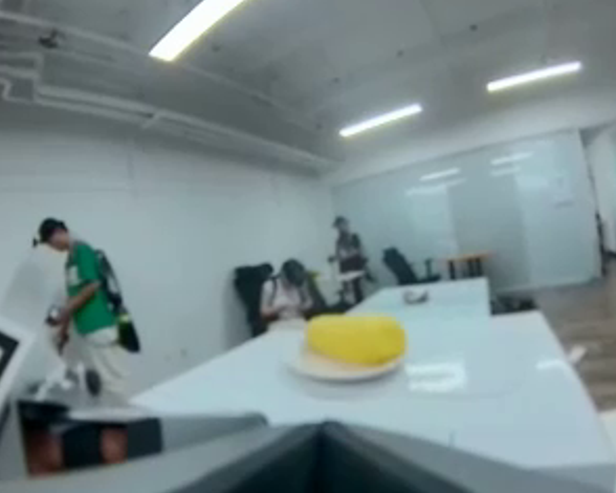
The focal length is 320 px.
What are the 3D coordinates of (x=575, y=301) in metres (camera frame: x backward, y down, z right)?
(-3.081, 0.619, 3.246)

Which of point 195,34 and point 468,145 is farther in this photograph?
point 468,145

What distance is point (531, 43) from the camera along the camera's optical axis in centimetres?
362.7

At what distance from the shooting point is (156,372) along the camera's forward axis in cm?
295.4

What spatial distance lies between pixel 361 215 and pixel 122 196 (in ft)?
13.456

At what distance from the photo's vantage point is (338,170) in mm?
6194

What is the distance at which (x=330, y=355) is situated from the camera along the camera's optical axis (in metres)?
0.326

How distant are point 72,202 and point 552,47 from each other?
6.293 meters

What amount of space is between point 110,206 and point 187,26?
6.247 feet

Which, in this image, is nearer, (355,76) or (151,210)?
(151,210)

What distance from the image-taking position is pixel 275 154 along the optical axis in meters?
4.957

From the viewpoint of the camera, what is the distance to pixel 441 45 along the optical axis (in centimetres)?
396.1

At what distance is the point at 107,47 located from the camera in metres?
2.545

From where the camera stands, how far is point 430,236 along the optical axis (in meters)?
5.106

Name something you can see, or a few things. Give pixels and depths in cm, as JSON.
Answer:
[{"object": "corn", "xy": [355, 338], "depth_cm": 29.8}]

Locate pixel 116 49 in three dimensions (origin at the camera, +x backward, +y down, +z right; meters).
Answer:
(-2.628, -1.972, -1.900)

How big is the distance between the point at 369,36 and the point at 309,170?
105.68 inches

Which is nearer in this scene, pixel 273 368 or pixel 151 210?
pixel 273 368
